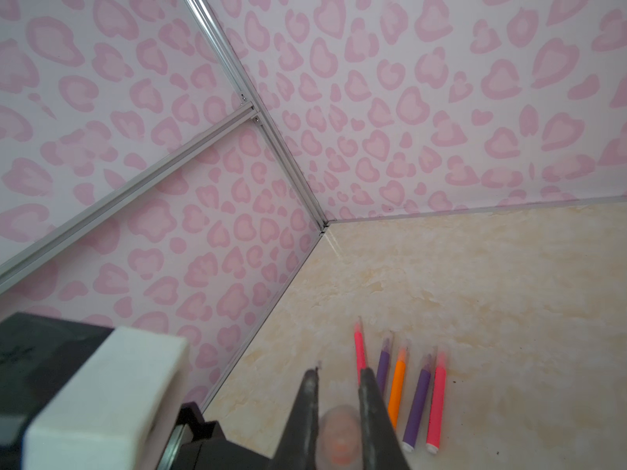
1. Let me know the depth of the spot at pixel (x=302, y=212).
Options: 0.250 metres | 0.893 metres | 0.133 metres | 0.473 metres
0.893 metres
2. Distance, the spot at pixel (x=203, y=78) to the spot at pixel (x=361, y=375)?
Options: 0.762 metres | 0.459 metres
0.762 metres
3. Of the two, the spot at pixel (x=375, y=170) and the spot at pixel (x=324, y=46), which is closest to the camera?
Options: the spot at pixel (x=375, y=170) | the spot at pixel (x=324, y=46)
the spot at pixel (x=324, y=46)
4. Distance of the spot at pixel (x=345, y=345) from the lens?
Options: 0.496 metres | 0.729 metres | 0.338 metres
0.496 metres
5. Tell me: the spot at pixel (x=185, y=314) or the spot at pixel (x=361, y=375), which is nearer the camera?
Options: the spot at pixel (x=361, y=375) | the spot at pixel (x=185, y=314)
the spot at pixel (x=361, y=375)
6. Guess how far the spot at pixel (x=203, y=78) is from the lens.
Options: 0.330 metres | 0.670 metres
0.670 metres
